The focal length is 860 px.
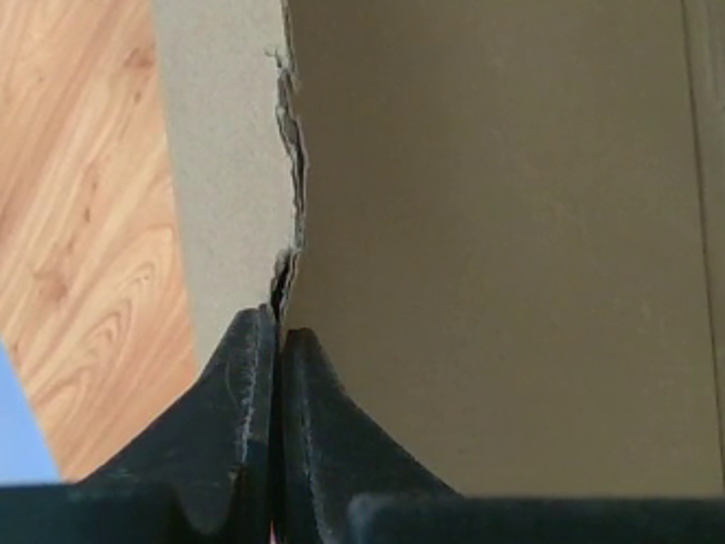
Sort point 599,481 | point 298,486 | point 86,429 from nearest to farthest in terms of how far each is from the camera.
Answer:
point 298,486, point 599,481, point 86,429

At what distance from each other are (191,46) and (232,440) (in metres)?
0.09

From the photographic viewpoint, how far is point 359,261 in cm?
21.9

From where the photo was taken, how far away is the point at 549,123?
0.25m

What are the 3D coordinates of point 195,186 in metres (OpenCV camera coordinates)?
(-0.031, -0.016, 0.157)

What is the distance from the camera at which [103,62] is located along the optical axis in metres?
0.49

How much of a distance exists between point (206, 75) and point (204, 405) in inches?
2.75

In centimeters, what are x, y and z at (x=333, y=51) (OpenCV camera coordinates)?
(-0.8, -5.5, 21.2)

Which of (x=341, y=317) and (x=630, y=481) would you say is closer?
(x=341, y=317)

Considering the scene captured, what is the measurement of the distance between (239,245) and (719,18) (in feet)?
0.63

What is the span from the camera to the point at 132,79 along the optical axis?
0.48 metres

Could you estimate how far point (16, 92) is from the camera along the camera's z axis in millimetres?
570

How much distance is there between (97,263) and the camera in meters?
0.53

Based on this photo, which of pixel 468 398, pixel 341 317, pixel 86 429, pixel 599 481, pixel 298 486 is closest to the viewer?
pixel 298 486

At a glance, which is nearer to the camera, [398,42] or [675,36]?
[398,42]

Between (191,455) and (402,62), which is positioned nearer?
(191,455)

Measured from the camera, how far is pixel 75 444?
589mm

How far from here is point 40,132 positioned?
21.84 inches

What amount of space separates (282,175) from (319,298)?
8.0 cm

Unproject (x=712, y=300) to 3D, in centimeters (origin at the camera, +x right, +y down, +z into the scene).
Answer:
(11.3, 0.9, 28.8)

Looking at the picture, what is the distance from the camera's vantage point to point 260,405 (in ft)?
0.34

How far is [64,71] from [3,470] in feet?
1.03

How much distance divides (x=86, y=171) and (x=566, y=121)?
1.170 ft
